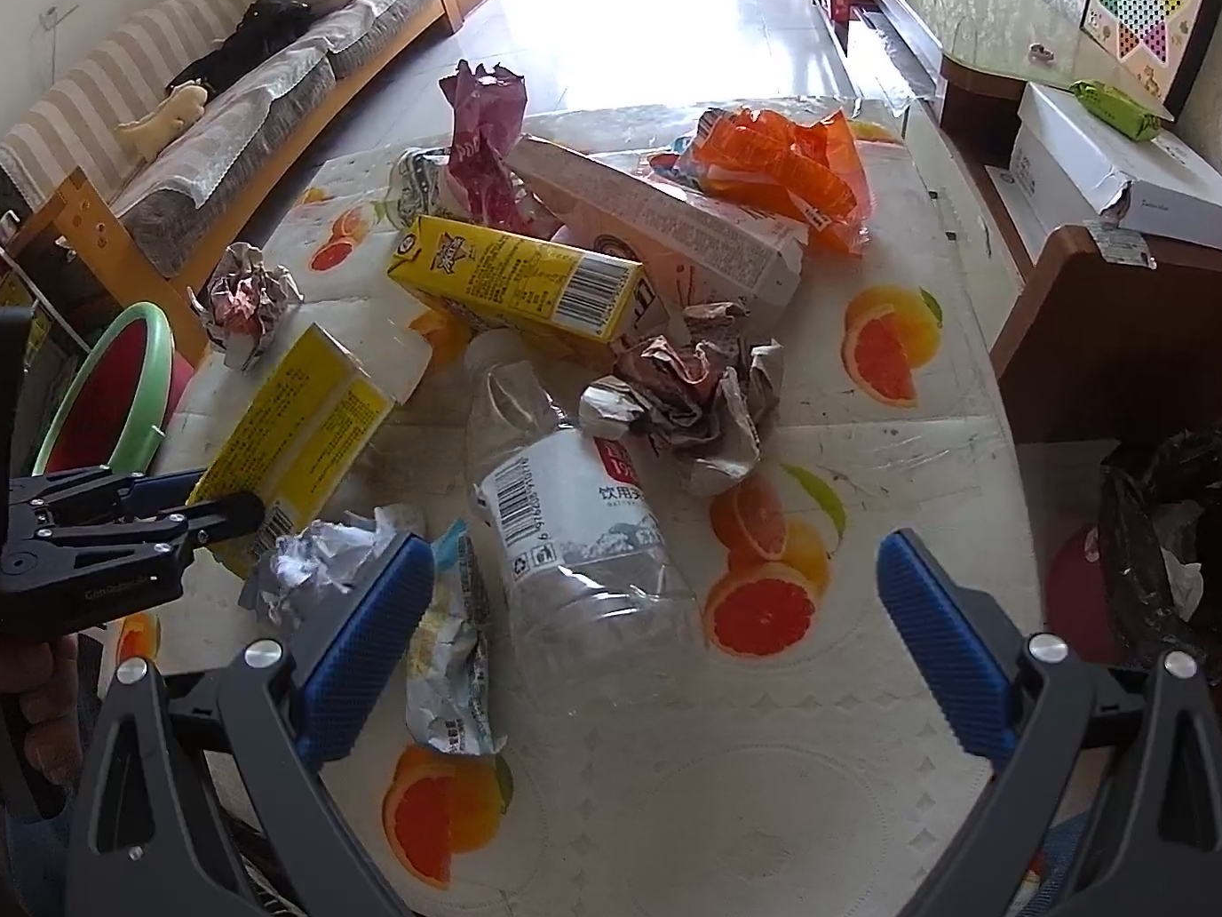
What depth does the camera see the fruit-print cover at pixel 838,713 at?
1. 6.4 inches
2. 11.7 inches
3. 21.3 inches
1
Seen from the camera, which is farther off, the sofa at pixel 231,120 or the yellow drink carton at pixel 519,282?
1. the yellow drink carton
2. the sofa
2
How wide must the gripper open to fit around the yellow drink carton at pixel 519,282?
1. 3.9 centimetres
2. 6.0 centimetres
1
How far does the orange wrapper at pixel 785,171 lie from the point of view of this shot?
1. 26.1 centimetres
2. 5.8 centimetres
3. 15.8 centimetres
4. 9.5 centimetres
1
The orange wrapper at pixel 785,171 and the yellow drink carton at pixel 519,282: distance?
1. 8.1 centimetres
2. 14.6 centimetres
2
